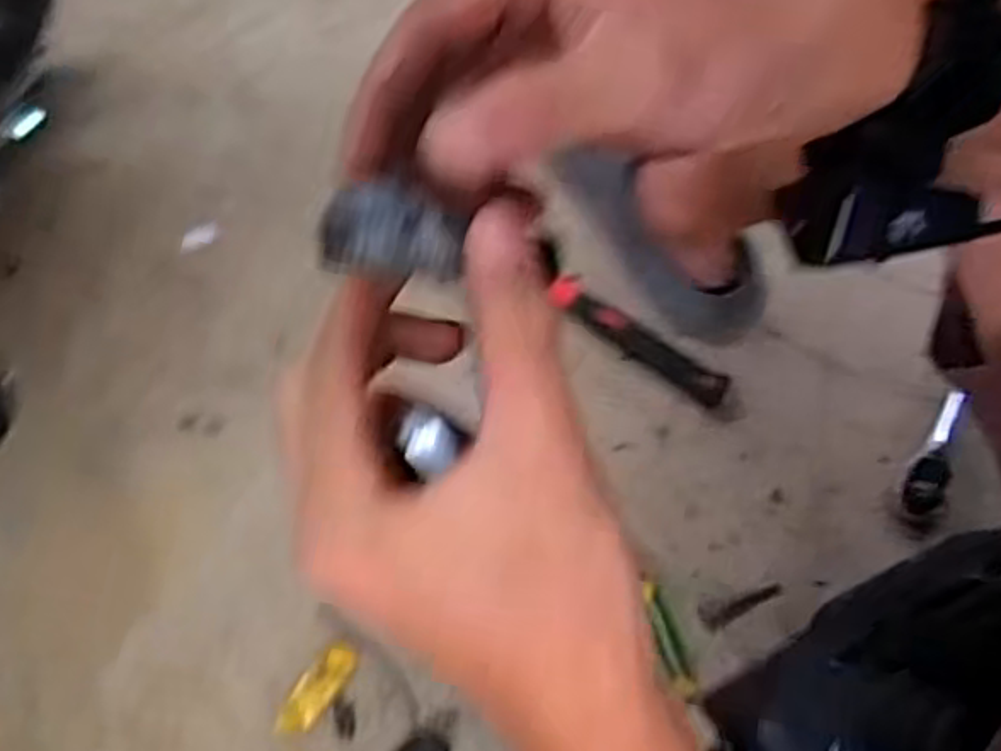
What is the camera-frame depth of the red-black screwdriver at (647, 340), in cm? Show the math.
Edges: (551, 287), (729, 401)
Actual span across the line of sight ≈ 16.7 cm
Span in the image = sqrt((729 - 551)^2 + (401 - 287)^2) = 211 px
Focal length ≈ 1030 px
Distance from the camera = focal length * actual span / span in the image = 1030 * 16.7 / 211 = 81.5 cm
